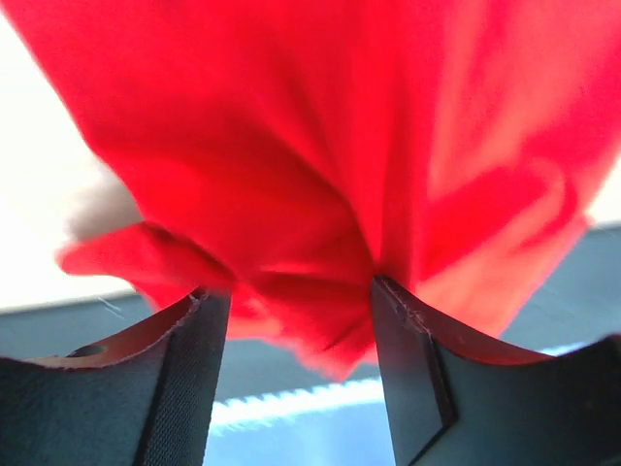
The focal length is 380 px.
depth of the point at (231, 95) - 11.6cm
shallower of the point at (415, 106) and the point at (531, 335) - the point at (415, 106)
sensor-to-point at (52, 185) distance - 13.4cm
